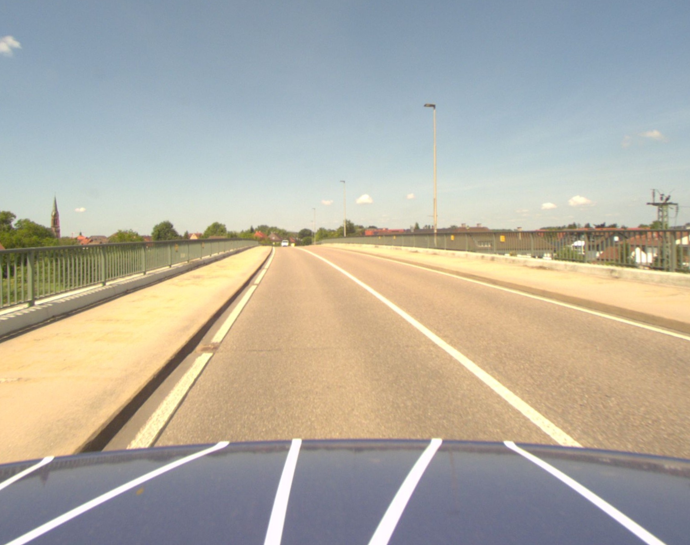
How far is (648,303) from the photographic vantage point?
8032 millimetres

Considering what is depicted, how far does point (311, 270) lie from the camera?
17.4 m

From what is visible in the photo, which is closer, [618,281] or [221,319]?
[221,319]

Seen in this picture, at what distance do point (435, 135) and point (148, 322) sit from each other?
20419 mm

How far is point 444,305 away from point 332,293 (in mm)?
3051

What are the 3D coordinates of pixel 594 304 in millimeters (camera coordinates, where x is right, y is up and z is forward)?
(4455, -534, 8199)

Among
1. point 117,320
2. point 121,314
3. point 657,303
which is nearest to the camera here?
point 117,320

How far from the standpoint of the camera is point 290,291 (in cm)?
1142

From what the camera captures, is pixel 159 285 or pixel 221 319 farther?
pixel 159 285

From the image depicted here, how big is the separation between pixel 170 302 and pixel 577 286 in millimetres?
9274

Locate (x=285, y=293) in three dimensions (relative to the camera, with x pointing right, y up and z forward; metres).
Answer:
(-1.67, -0.55, 11.16)

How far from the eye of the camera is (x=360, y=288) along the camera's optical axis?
11.7 m

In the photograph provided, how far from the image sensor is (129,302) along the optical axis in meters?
8.53

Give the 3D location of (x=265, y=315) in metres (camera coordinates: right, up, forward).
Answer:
(-1.61, -0.85, 8.10)

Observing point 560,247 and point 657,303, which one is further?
point 560,247

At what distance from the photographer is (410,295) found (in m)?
10.3

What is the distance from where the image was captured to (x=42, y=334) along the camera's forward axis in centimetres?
580

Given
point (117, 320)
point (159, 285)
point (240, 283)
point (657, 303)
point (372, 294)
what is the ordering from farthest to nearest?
1. point (240, 283)
2. point (159, 285)
3. point (372, 294)
4. point (657, 303)
5. point (117, 320)

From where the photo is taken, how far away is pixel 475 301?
930cm

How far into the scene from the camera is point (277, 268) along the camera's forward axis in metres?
19.0

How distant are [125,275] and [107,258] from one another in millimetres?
1059

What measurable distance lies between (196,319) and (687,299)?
9057 mm

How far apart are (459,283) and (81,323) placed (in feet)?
31.4
